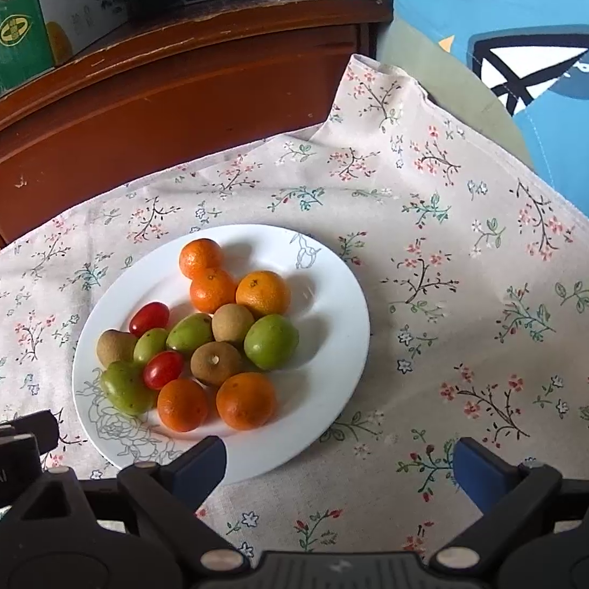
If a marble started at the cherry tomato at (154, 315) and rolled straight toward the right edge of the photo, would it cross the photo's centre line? yes
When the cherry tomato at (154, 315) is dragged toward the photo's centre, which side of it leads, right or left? right
